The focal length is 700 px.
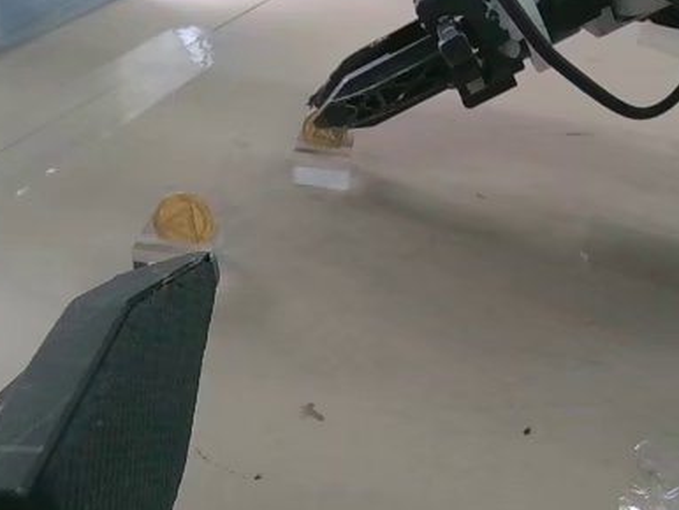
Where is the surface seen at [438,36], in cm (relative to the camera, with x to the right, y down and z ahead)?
(4.4, -9.7, 30.4)

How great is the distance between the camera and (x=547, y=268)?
310 millimetres

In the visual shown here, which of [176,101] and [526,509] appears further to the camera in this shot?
[176,101]

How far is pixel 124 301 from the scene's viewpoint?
0.255 ft

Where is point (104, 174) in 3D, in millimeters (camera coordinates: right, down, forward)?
(-113, -39, 349)

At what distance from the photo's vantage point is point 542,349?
267mm

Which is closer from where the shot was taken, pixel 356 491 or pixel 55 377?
pixel 55 377

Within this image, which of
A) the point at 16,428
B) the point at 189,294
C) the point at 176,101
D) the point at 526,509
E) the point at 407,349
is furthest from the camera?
the point at 176,101

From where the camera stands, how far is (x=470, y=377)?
9.91 inches

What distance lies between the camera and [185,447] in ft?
0.29

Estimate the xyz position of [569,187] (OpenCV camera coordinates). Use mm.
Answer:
(124, -37, 371)

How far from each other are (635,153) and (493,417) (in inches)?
9.76

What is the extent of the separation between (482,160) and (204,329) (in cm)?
31.3

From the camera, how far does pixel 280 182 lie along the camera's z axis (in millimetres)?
355

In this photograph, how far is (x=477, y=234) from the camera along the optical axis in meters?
0.33

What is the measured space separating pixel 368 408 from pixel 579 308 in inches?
4.24

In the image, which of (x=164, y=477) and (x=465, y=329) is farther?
(x=465, y=329)

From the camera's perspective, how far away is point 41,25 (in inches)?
19.05

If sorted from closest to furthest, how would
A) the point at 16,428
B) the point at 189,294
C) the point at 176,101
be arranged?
the point at 16,428, the point at 189,294, the point at 176,101

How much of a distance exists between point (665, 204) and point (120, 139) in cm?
29.4

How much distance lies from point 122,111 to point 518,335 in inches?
10.30

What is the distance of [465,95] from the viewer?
319mm
